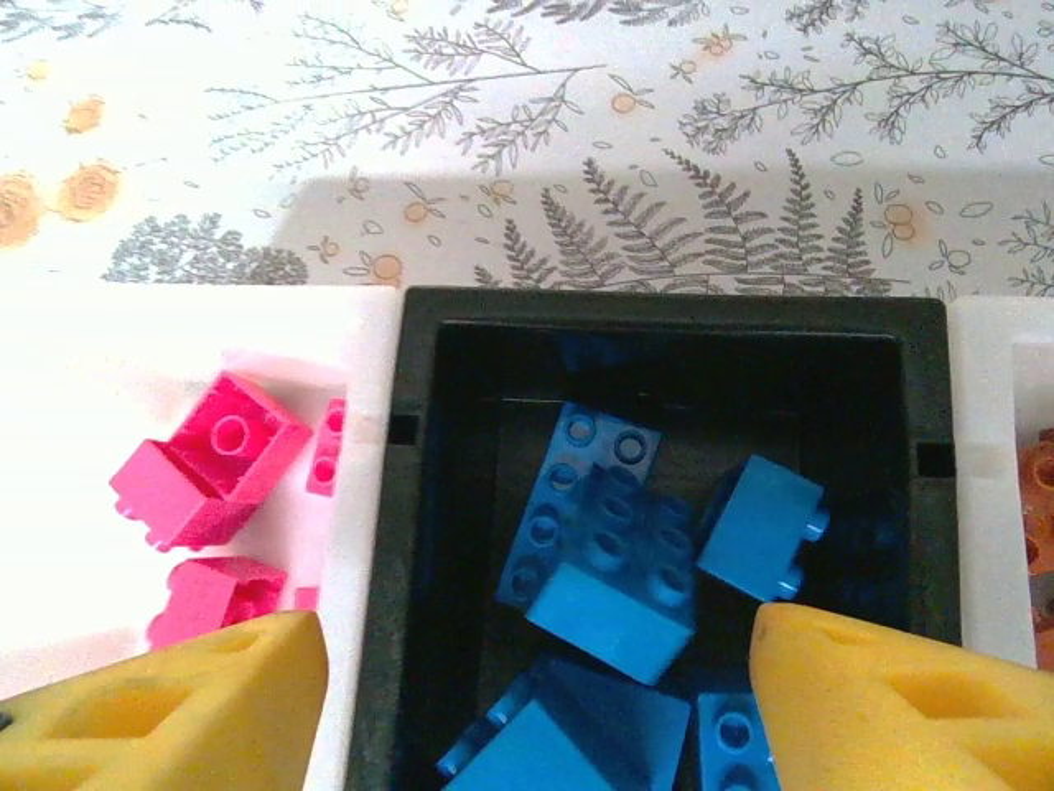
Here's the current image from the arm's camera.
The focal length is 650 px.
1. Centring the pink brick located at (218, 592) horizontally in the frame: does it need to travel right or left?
Right.
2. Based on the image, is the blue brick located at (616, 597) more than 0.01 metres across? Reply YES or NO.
YES.
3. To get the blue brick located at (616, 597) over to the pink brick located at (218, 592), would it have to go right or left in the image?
Left.
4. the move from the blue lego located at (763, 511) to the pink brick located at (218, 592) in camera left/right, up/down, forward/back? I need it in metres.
Left: 0.151 metres, down: 0.031 metres, forward: 0.034 metres.
